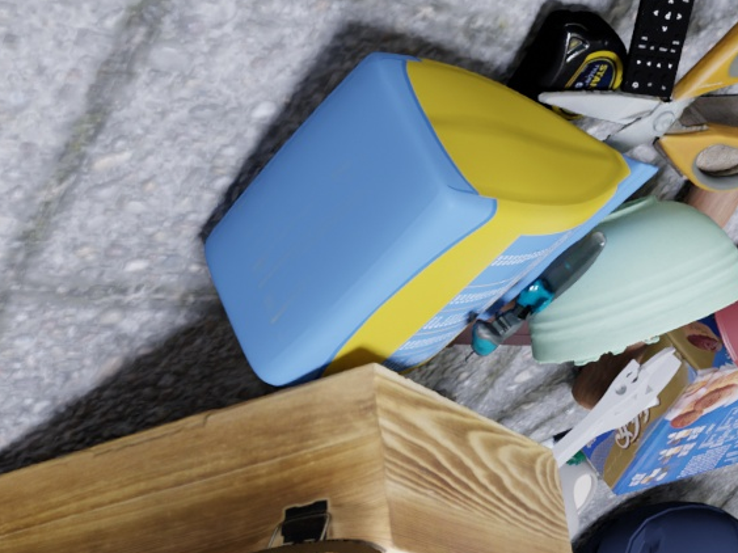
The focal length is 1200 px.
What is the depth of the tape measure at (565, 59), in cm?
66.0
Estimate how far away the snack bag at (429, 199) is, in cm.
63.8
